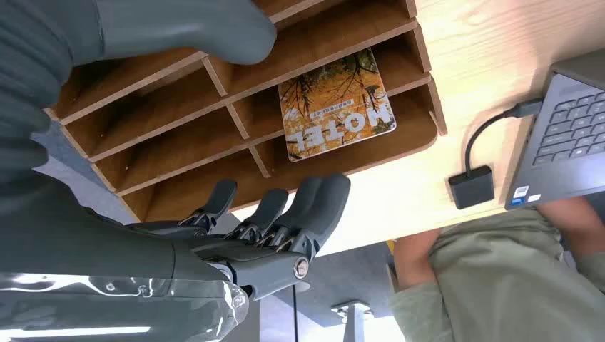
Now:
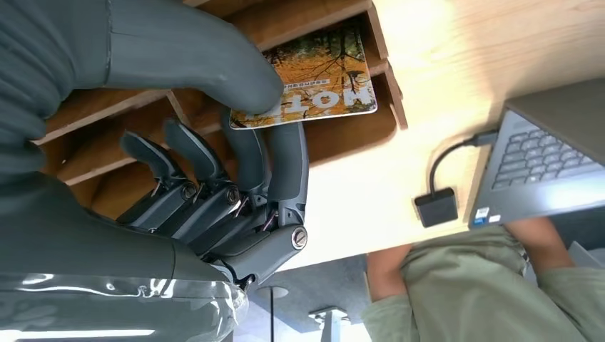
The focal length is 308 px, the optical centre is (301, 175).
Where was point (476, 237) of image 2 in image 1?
[508, 222]
